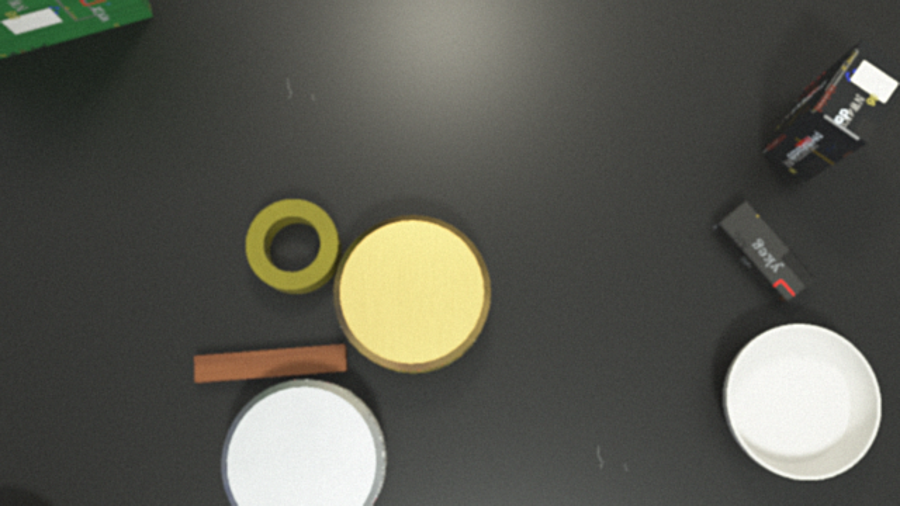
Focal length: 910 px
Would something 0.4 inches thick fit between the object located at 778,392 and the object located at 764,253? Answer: yep
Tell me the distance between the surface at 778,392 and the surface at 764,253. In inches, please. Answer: 3.1 inches
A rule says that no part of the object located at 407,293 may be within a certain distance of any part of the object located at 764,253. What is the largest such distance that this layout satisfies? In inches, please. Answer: 5.3 inches
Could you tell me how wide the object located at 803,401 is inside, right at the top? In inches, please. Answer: 3.1 inches
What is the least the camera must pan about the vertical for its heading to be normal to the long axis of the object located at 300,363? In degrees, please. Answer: 5 deg
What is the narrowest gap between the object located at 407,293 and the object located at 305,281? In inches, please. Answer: 0.2 inches
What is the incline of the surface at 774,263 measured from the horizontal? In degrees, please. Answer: 0 deg
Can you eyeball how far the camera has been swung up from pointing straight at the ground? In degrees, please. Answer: 10 deg
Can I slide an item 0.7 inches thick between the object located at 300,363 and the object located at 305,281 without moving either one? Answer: yep
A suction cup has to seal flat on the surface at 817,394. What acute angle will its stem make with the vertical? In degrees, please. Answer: 0 deg
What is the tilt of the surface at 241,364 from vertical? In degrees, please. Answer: 90 deg
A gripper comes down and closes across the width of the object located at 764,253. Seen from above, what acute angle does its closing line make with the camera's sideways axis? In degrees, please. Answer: 40 deg
